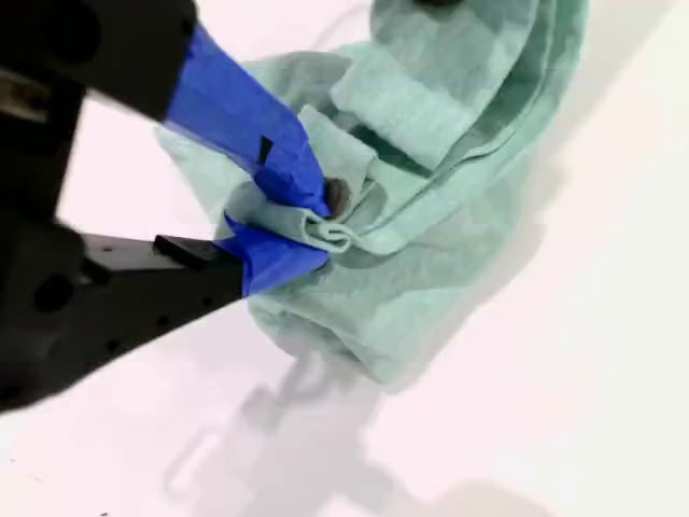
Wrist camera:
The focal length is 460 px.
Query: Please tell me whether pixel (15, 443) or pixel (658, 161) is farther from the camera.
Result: Pixel (15, 443) is farther.
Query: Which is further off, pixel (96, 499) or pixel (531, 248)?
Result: Pixel (96, 499) is more distant.
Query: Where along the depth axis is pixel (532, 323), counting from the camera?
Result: Looks like 17.0 cm.
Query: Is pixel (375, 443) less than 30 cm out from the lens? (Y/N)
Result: Y
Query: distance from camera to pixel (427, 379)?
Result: That's 18.2 cm.
